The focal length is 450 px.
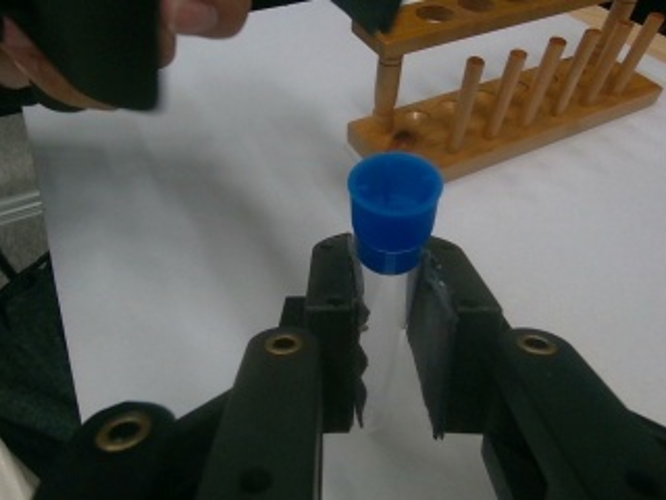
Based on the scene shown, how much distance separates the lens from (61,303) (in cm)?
22.9

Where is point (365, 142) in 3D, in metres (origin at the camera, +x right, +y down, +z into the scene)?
(0.021, -0.070, 0.294)

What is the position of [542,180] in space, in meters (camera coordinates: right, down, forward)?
(0.136, -0.045, 0.291)

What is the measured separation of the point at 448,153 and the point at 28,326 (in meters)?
0.278

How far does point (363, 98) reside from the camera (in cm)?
35.2

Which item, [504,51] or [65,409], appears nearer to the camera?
[65,409]

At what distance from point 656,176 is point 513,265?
0.139 meters

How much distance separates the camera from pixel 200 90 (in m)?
0.356

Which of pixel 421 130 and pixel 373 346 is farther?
pixel 421 130

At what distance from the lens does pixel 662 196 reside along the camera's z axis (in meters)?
0.282

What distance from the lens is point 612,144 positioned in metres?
0.317

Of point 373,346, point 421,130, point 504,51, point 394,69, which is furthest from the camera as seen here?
point 504,51

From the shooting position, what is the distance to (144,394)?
0.649 feet

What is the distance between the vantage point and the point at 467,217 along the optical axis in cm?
26.9

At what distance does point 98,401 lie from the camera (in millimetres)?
196

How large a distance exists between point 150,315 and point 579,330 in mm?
212

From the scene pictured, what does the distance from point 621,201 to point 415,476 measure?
0.216m

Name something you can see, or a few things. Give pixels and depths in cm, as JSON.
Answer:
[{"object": "blue-capped tube", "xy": [394, 223], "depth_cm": 7.2}]
